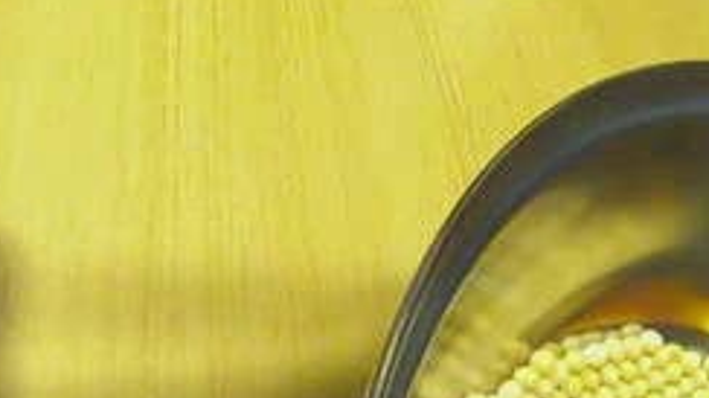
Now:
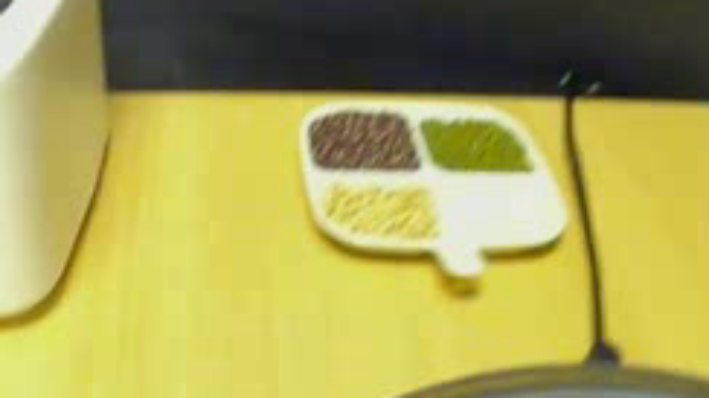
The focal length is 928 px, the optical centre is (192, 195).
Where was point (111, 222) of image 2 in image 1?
out of view
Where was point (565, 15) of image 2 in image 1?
out of view
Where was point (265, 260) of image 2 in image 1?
out of view
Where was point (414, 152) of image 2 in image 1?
out of view
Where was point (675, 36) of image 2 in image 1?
out of view
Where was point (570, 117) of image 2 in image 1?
out of view
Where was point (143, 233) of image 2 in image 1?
out of view
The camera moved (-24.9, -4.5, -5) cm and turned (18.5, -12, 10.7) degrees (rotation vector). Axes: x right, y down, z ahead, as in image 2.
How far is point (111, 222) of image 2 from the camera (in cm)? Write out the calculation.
Match in image 1: out of view, so can't triangulate
Estimated depth ≈ 54.2 cm
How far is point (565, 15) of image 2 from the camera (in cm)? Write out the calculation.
Match in image 1: out of view, so can't triangulate
Estimated depth ≈ 65.0 cm
